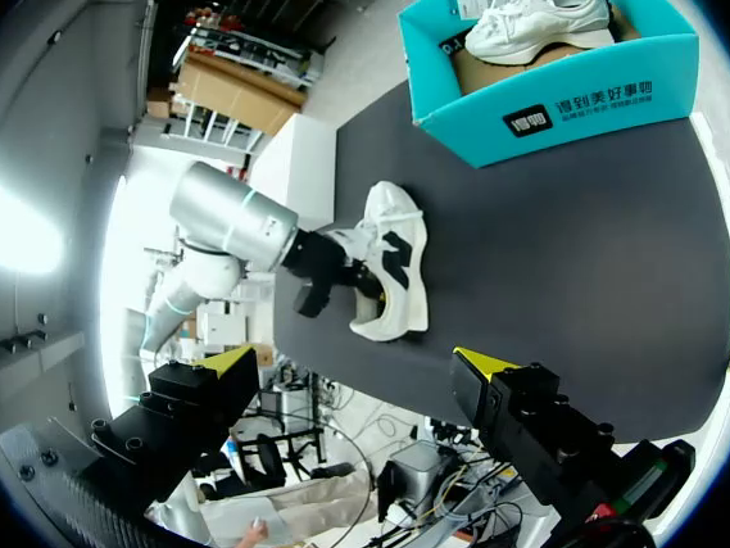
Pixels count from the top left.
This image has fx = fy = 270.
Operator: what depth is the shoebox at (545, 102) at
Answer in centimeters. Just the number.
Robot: 20.2
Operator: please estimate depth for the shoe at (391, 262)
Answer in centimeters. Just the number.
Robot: 42.3
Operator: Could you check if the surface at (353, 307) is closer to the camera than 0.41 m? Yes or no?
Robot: No.
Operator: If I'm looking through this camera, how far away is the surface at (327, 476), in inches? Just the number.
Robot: 59.7
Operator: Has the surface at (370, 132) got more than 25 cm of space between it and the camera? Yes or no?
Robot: Yes.
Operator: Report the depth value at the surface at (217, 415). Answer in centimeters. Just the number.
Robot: 7.2
